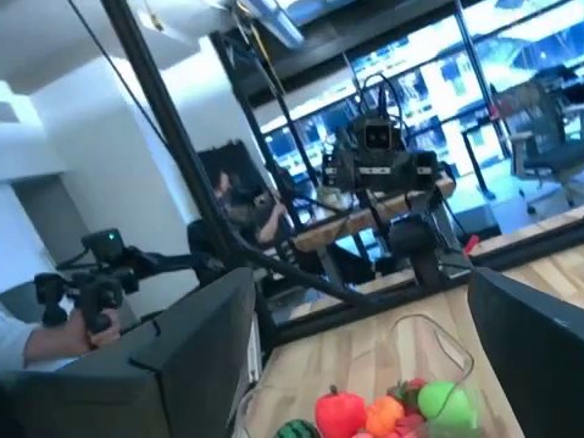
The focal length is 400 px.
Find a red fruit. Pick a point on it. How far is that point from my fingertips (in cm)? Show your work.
Where the fingertips would meet: pixel (372, 284), depth ≈ 10.9 cm
Red fruit: pixel (340, 406), depth ≈ 44.3 cm
Forward = object depth - fingertip depth = 44.3 - 10.9 = 33.4 cm
Right of the fingertips ≈ -0.3 cm
Down from the fingertips ≈ 19.5 cm
Total distance = sqrt(forward^2 + right^2 + down^2) = sqrt(33.4^2 + (-0.3)^2 + 19.5^2) = 38.7 cm
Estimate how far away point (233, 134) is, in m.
3.249
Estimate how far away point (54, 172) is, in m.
3.034
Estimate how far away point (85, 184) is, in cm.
309.5
